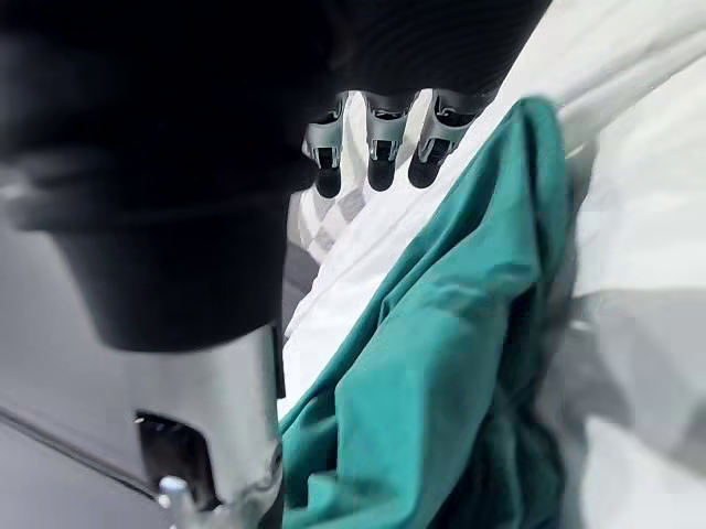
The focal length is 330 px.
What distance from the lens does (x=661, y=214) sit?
149 millimetres

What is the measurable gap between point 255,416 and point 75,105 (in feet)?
0.192

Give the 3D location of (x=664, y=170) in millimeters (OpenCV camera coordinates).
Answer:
(151, -50, 154)

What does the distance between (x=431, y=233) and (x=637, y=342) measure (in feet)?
0.348

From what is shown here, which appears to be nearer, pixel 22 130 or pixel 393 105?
pixel 22 130

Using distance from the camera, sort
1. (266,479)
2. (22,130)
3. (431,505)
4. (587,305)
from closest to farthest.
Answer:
(22,130) → (266,479) → (431,505) → (587,305)

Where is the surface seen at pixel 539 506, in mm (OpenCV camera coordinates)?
(67, 79, 113)

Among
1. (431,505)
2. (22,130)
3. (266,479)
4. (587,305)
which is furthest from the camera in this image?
(587,305)

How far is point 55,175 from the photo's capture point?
0.155ft

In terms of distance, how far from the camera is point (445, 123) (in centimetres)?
13.3

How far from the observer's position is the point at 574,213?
184 millimetres

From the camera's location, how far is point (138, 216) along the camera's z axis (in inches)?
1.88

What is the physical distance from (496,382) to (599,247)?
3.54 inches

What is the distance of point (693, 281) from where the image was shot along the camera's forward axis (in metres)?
0.129

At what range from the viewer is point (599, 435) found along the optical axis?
132mm

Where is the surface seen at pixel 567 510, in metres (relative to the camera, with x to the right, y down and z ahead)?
(0.084, 0.088, 0.123)

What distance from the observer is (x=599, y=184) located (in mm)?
180

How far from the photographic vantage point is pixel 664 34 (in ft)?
0.565

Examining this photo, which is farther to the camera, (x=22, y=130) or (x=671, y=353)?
(x=671, y=353)

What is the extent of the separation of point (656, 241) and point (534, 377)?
0.081m

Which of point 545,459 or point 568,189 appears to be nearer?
point 545,459

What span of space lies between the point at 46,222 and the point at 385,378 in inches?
4.59

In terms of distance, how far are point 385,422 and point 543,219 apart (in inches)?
4.78
